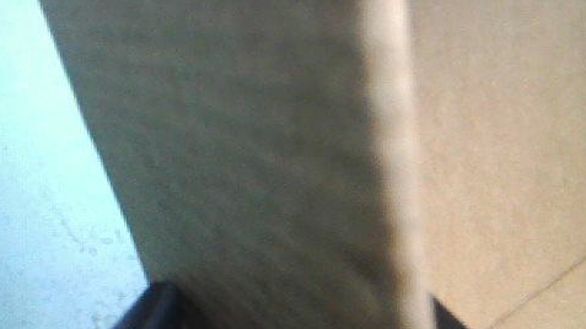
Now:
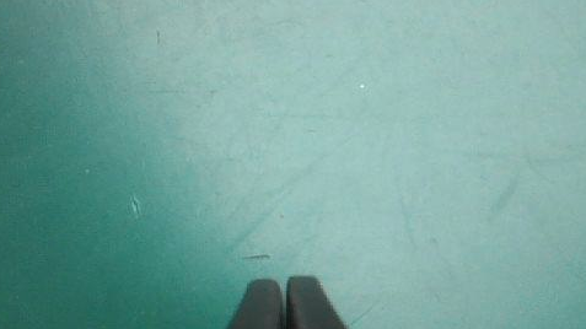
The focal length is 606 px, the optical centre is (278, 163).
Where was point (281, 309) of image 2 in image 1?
on the gripper
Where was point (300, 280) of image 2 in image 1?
moved
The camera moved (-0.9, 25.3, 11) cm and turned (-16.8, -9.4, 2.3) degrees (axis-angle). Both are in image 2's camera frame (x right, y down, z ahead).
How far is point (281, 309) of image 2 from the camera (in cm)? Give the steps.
In image 1: it moves with the camera, so can't triangulate
Depth by eye ≈ 10.2 cm
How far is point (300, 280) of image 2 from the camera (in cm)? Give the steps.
In image 1: it moved, so can't triangulate
Depth by eye ≈ 11.4 cm
